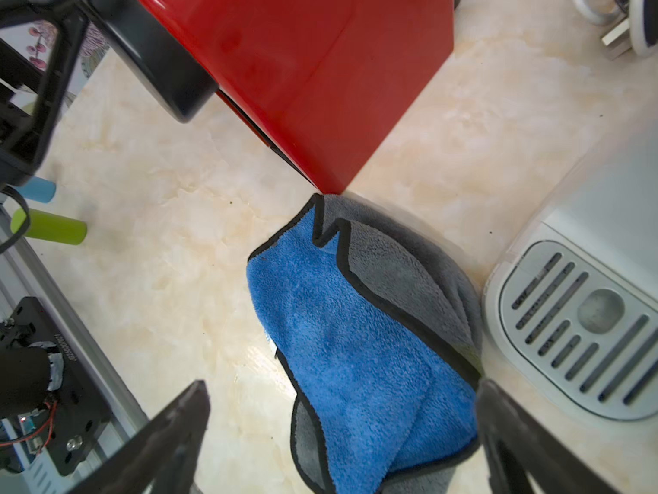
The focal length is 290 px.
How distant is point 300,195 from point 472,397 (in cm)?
21.0

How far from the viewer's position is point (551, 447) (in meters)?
0.065

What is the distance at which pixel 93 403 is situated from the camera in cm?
31.6

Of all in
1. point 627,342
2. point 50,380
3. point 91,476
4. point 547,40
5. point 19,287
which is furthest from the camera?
point 19,287

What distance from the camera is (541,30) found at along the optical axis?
243 mm

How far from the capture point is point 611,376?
16.9 cm

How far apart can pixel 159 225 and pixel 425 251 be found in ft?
0.970

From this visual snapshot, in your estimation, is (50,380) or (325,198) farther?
(50,380)

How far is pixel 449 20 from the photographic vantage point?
9.15 inches

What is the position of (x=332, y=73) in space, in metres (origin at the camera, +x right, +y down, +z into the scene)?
(0.003, -0.104, 0.183)

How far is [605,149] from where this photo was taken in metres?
0.206

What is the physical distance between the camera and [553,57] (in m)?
0.236

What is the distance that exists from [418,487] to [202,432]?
0.554ft

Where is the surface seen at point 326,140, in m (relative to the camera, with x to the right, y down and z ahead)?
(-0.002, -0.075, 0.217)

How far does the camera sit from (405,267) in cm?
20.2

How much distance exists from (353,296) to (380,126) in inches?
5.56

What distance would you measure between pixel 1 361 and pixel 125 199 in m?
0.185

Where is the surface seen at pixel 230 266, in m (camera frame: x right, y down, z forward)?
(-0.100, 0.018, 0.301)

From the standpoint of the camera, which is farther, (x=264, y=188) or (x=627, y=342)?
(x=264, y=188)

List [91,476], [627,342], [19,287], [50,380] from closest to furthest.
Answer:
[91,476] < [627,342] < [50,380] < [19,287]

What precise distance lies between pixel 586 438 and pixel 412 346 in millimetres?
125

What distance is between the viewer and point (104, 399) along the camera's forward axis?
1.053 feet

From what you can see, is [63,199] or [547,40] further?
[63,199]
